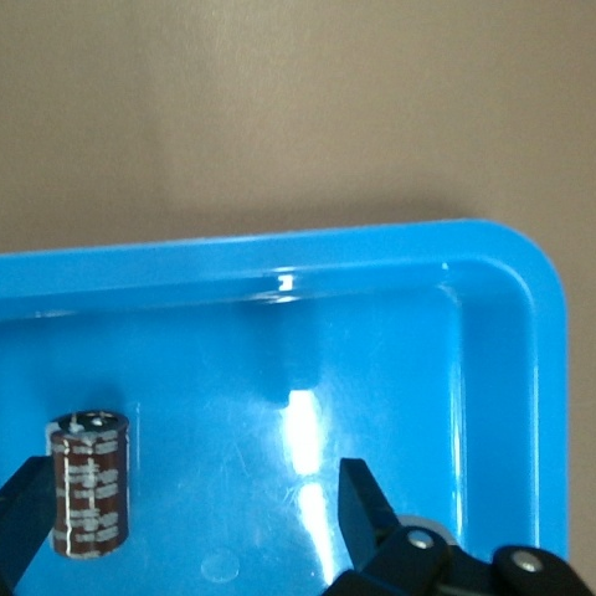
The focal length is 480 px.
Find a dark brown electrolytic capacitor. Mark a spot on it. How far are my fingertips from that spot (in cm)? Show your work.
Where the fingertips would meet: pixel (197, 485), depth ≈ 16.4 cm
Dark brown electrolytic capacitor: pixel (87, 441), depth ≈ 16.9 cm
Ahead = object depth − fingertip depth = 16.9 − 16.4 = 0.5 cm
Right of the fingertips ≈ -3.9 cm
Down from the fingertips ≈ -1.4 cm
Straight-line distance = √(ahead² + right² + down²) = √(0.5² + (-3.9)² + (-1.4)²) = 4.2 cm
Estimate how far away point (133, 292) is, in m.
0.17
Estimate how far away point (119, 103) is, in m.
0.18
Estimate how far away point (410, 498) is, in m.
0.20
